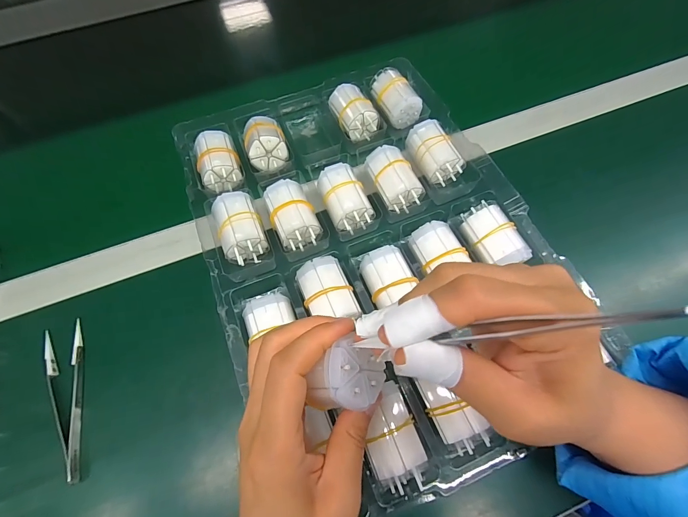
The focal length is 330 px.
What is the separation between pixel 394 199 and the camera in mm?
308

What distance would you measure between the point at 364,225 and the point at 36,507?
1.245 feet

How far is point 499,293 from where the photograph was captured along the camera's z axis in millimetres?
123

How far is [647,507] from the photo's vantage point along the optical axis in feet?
0.54

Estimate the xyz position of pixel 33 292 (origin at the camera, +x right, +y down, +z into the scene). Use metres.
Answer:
(-0.288, 0.031, 0.306)

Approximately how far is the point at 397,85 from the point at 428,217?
0.529 feet

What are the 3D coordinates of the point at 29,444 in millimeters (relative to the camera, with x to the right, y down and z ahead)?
(-273, 162, 287)

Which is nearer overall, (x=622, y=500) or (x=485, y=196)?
(x=622, y=500)

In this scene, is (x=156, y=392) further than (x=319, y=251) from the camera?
Yes

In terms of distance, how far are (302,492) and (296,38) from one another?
1321mm

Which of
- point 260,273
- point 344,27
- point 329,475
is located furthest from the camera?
point 344,27

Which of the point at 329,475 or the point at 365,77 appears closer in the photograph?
the point at 329,475

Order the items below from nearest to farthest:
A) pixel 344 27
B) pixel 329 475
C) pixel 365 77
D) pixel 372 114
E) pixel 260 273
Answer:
pixel 329 475, pixel 260 273, pixel 372 114, pixel 365 77, pixel 344 27

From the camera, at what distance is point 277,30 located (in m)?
1.13

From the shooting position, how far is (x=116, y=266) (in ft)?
1.05

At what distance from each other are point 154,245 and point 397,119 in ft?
0.95

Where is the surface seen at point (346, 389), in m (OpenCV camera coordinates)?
(0.001, 0.065, 0.163)

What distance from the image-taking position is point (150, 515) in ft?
1.17

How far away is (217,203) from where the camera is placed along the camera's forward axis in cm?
30.0

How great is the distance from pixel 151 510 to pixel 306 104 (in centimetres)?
49.1

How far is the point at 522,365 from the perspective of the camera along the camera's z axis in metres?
0.14

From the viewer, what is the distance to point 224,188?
1.121ft

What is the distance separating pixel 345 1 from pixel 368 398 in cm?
167.7
